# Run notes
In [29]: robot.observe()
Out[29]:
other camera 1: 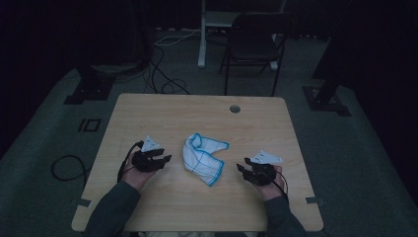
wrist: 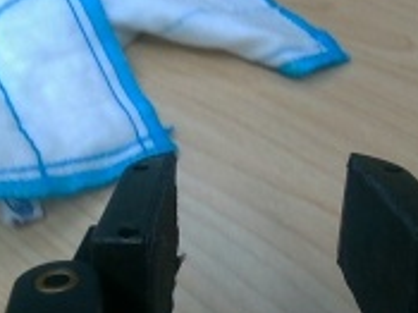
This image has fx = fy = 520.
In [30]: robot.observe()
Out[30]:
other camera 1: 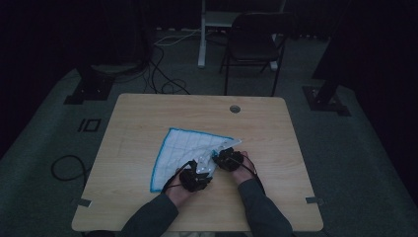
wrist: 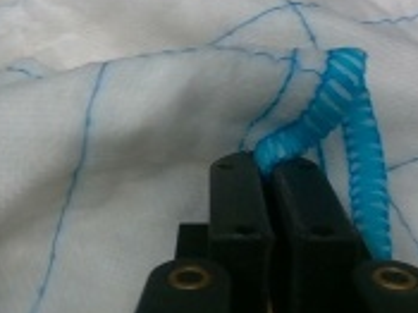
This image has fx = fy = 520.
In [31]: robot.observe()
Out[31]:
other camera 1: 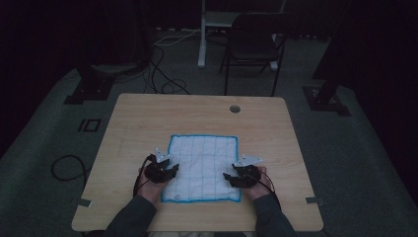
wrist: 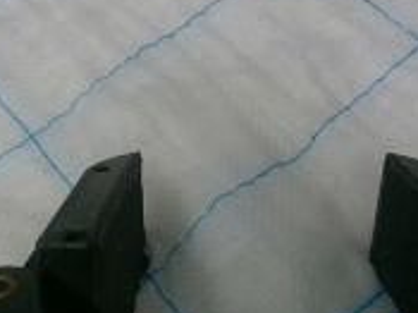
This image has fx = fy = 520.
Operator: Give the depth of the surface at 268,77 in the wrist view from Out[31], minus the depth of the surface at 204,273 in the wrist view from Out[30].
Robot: 62 millimetres.
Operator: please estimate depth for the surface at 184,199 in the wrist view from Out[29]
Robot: About 177 millimetres.
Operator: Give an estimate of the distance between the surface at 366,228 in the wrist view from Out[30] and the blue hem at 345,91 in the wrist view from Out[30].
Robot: About 26 millimetres.
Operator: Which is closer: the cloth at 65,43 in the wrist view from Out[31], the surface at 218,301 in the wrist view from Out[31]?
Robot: The surface at 218,301 in the wrist view from Out[31].
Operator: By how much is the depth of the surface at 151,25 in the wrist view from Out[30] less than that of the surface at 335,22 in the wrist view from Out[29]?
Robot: 105 millimetres.
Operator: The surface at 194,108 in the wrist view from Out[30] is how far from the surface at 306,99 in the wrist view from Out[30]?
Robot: About 22 millimetres.
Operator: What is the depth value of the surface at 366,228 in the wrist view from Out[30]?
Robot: About 95 millimetres.
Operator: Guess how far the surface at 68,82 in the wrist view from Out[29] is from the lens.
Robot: About 196 millimetres.
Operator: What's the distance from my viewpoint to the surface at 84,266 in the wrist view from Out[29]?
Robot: About 73 millimetres.
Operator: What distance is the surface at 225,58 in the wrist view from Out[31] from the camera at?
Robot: About 136 millimetres.
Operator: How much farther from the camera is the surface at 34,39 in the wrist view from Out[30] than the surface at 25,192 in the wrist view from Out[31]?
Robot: 23 millimetres.
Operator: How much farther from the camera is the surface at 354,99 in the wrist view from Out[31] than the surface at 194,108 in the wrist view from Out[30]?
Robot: 36 millimetres.
